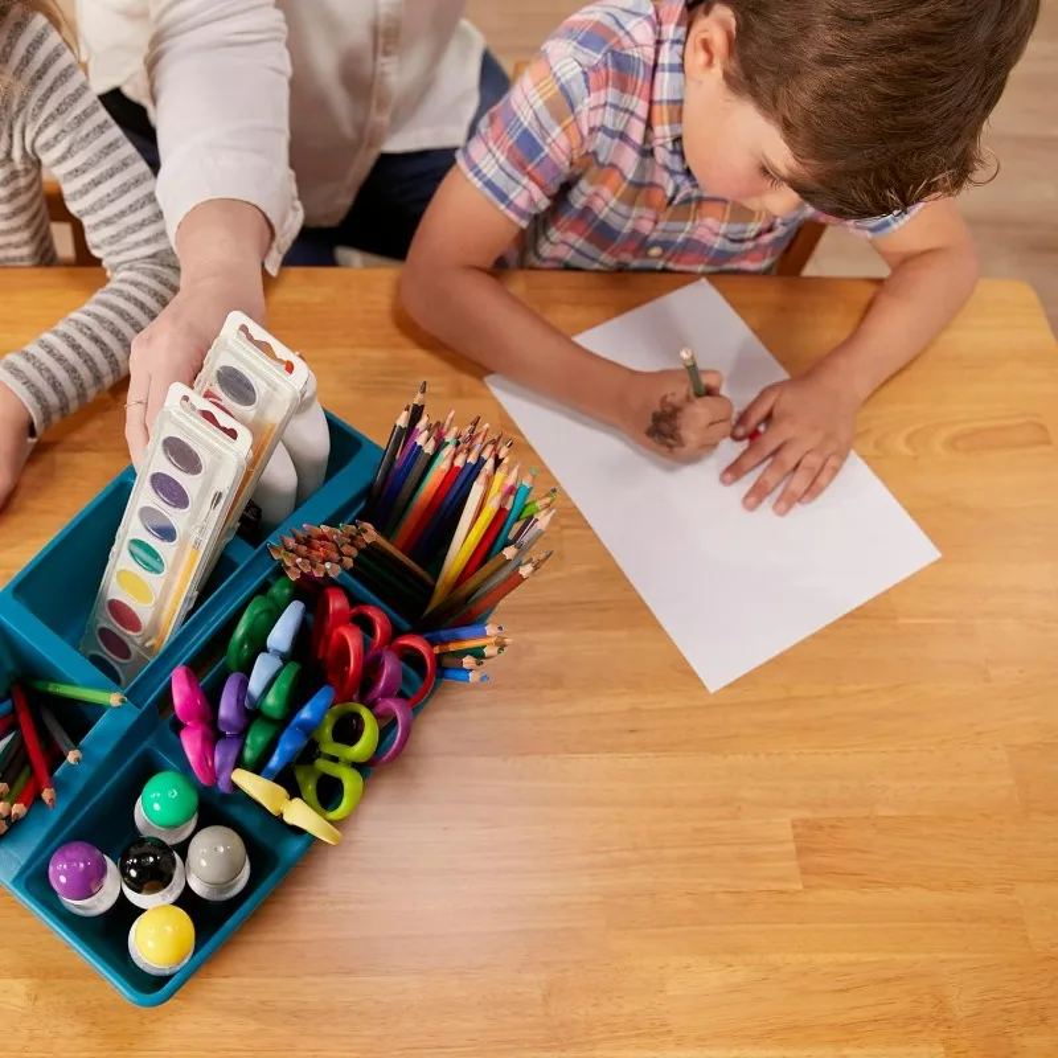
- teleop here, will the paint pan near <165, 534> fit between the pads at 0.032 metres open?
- No
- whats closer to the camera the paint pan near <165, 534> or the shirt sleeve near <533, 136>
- The paint pan
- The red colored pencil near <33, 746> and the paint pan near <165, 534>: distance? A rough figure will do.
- 0.17 metres
